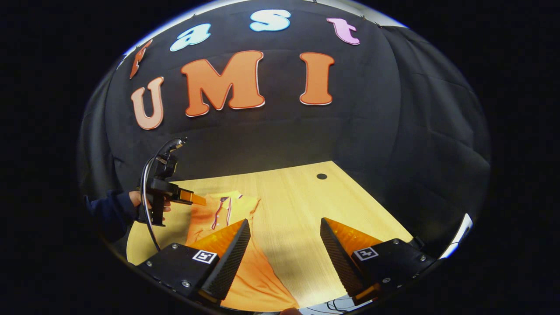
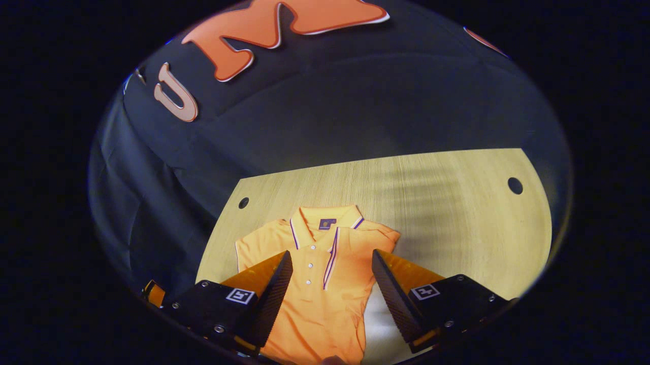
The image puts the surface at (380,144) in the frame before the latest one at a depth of 71.5 centimeters.
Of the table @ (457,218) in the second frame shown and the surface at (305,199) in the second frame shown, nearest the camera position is the table @ (457,218) in the second frame shown.
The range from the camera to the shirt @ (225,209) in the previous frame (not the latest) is 43.2 centimeters.
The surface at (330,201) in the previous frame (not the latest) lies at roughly 46.1 centimeters from the camera.
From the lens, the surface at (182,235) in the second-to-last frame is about 30.4 centimeters away.
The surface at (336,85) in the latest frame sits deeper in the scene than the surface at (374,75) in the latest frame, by 3.3 centimeters.
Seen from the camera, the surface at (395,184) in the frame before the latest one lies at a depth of 64.7 centimeters.
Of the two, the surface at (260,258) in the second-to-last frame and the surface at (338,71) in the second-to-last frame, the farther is the surface at (338,71) in the second-to-last frame.
